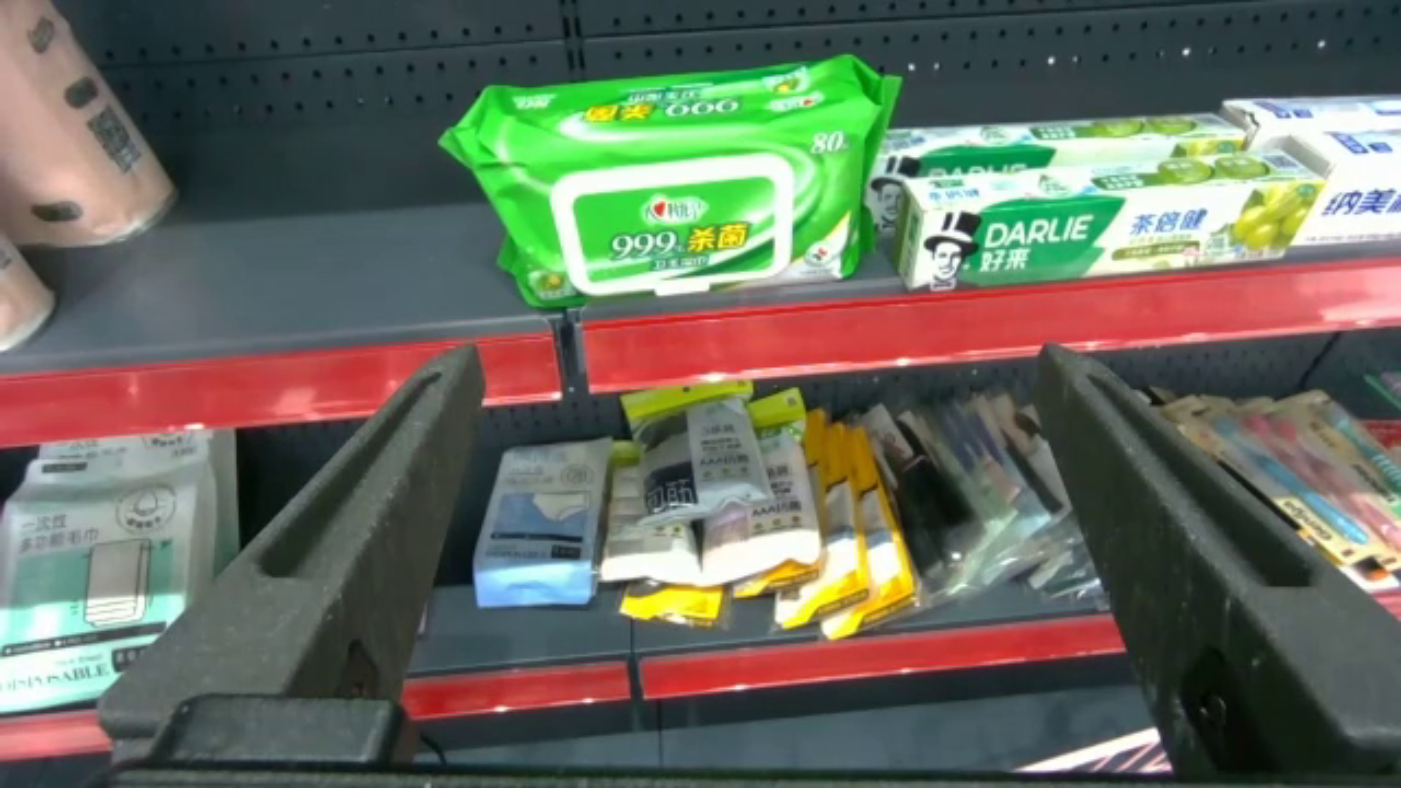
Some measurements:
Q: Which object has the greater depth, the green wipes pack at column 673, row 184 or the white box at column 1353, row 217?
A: white box
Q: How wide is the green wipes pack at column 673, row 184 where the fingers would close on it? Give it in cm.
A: 10.6
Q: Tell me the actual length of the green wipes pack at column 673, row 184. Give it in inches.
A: 7.1
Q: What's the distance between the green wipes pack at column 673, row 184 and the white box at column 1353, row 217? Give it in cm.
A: 40.2
